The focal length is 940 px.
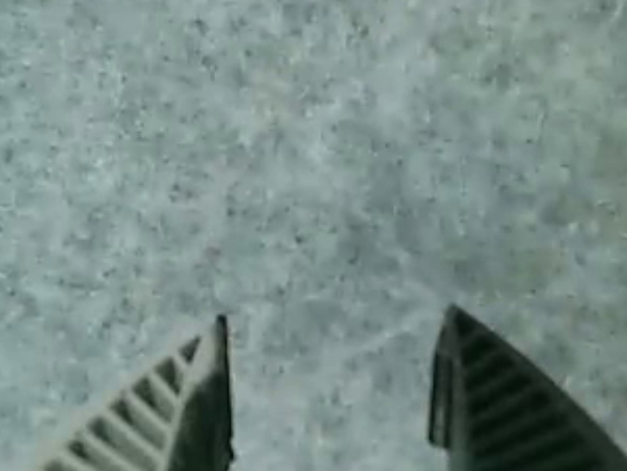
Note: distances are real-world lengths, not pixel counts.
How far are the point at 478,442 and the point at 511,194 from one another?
3.50 inches

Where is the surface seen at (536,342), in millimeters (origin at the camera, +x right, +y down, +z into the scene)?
(45, 22, 188)

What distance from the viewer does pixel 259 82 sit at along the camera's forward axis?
178 mm

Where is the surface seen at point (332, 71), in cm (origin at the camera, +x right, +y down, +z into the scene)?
(0.4, -3.1, 17.9)

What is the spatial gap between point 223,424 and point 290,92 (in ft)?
0.244

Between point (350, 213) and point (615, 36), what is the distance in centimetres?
6.2

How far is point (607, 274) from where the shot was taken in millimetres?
188

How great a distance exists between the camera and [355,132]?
0.592ft

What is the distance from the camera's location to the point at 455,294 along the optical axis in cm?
18.6

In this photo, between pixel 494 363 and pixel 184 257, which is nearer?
pixel 494 363

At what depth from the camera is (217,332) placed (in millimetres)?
131

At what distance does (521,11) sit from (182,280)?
0.273ft

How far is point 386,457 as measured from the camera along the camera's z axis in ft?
0.615

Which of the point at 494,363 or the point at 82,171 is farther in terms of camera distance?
the point at 82,171

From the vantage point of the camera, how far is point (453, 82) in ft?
0.595

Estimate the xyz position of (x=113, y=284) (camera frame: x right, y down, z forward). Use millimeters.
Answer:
(-38, 9, 179)

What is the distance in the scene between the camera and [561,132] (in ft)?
0.605

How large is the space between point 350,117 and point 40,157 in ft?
0.192

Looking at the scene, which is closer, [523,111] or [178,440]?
[178,440]

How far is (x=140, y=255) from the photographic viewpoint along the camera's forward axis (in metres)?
0.179
